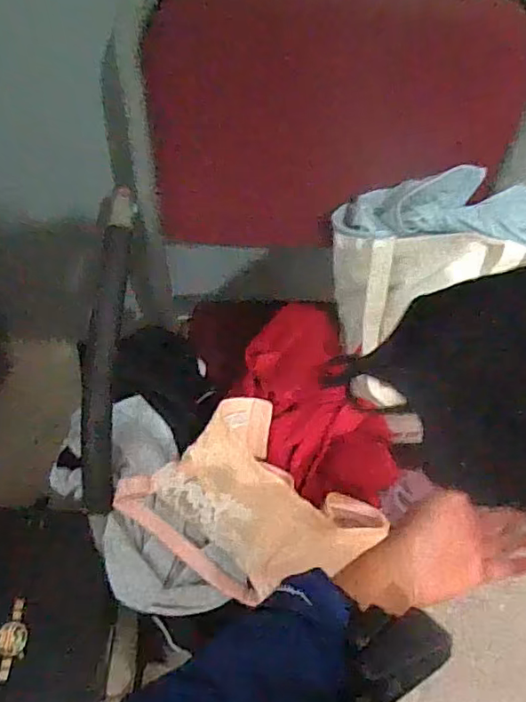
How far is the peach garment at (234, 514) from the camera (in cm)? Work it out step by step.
Endpoints: (220, 403), (369, 549)
True span ≈ 23.9 cm
Span in the image = √((369 - 220)² + (549 - 403)²) = 209 px
Focal length ≈ 560 px
Depth = focal length × true span / span in the image = 560 × 23.9 / 209 = 64.0 cm
